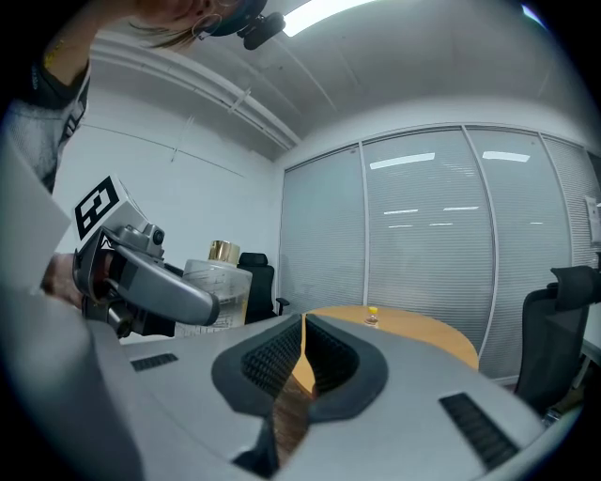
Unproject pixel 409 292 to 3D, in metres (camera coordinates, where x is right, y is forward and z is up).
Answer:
(0.865, 0.949, -0.395)

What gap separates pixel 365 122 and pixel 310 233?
1.477m

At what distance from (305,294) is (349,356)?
1570mm

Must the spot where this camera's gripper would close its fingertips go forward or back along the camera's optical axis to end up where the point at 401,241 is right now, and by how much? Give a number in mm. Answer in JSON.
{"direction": "forward", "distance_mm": 930}

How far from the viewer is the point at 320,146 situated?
162.1 centimetres

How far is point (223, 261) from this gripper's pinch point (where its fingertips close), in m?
0.079

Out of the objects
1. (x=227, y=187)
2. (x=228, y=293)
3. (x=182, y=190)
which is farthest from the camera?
(x=227, y=187)

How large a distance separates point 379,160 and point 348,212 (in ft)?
2.045

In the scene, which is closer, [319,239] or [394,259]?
[394,259]

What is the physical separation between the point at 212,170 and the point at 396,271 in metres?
2.180

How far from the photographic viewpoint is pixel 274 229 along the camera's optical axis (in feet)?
6.304

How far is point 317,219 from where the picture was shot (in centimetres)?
154.8

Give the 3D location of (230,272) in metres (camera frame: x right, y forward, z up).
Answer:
(-0.060, 0.111, -0.025)

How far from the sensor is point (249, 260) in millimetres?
1682

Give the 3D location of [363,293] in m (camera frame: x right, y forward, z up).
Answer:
(0.550, 1.170, -0.447)

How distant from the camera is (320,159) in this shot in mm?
1604

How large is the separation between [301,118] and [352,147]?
1.234 metres

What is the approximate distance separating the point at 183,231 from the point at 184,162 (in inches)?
29.89

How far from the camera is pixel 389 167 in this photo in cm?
112.5

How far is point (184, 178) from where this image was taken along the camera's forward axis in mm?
1176

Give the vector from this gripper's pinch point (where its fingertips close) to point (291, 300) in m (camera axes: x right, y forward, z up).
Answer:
(-0.121, 1.552, -0.638)

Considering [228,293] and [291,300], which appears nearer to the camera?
[228,293]

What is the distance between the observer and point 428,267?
88.5 cm

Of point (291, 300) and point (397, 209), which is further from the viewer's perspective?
point (291, 300)

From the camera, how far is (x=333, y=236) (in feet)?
4.640

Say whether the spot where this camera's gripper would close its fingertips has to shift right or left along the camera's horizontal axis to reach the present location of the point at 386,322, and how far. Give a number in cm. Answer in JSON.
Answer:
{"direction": "right", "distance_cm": 54.1}

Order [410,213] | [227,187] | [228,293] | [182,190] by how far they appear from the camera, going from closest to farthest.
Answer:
[228,293]
[410,213]
[182,190]
[227,187]
